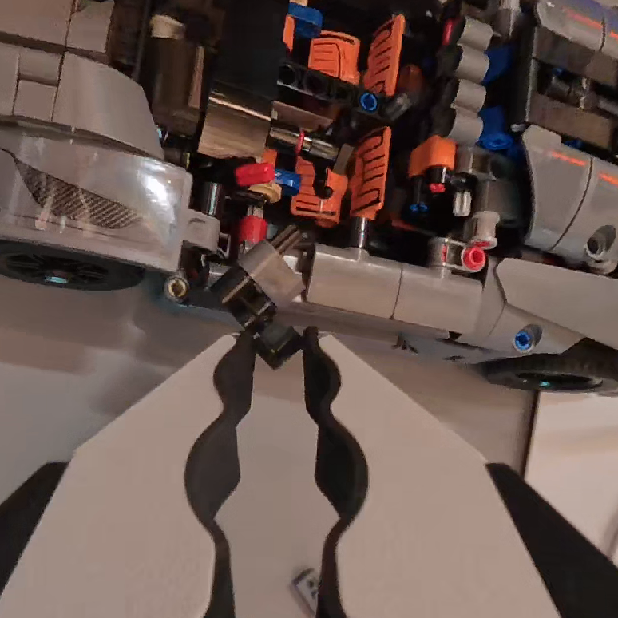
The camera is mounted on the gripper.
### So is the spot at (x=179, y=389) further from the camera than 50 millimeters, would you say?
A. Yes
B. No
A

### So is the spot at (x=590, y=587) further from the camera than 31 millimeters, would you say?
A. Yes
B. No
A

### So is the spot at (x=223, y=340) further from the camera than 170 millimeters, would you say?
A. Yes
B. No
B

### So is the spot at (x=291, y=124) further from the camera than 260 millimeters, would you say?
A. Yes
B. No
B

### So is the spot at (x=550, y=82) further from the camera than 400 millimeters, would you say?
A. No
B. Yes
A

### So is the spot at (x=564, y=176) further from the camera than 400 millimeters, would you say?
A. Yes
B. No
B

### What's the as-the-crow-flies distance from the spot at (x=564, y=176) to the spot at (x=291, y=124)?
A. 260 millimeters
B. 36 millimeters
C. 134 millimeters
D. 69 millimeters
D

